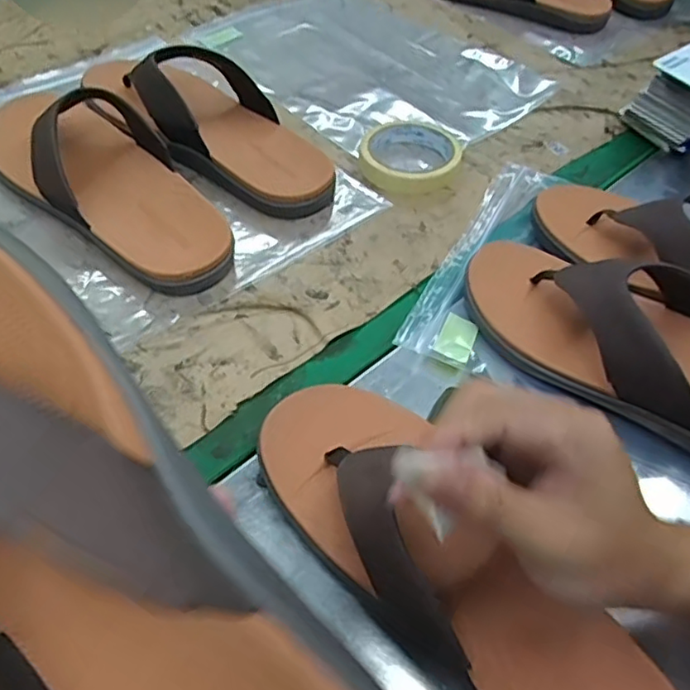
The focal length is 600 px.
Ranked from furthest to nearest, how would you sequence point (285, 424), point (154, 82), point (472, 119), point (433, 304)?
point (472, 119) > point (154, 82) > point (433, 304) > point (285, 424)

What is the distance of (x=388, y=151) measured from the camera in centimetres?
62.9

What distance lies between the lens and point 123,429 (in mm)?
182

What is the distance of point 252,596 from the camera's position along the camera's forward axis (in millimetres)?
171

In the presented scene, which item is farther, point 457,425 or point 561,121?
point 561,121

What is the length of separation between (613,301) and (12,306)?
35.2 cm

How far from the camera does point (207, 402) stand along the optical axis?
41.2 cm

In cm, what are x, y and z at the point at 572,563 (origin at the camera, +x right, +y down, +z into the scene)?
(8.4, 8.1, 22.4)

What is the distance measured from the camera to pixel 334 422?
37.6cm

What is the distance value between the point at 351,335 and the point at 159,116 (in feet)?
0.934

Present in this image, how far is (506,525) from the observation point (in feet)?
0.725

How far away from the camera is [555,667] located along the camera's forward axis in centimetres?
29.1

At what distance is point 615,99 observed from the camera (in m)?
0.694

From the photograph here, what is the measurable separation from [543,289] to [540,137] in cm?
25.7

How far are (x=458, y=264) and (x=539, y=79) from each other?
350mm

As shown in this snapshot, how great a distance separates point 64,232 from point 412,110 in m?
0.375

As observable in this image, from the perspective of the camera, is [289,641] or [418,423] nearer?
[289,641]

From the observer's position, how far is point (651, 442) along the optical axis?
41.2 centimetres

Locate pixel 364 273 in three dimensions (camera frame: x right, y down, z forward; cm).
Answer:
(1.6, -6.0, 50.3)

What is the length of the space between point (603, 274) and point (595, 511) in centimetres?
24.1

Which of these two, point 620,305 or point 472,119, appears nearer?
point 620,305

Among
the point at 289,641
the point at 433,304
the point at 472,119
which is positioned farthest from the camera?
the point at 472,119

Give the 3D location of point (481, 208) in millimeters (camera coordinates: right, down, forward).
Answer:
(126, -126, 558)
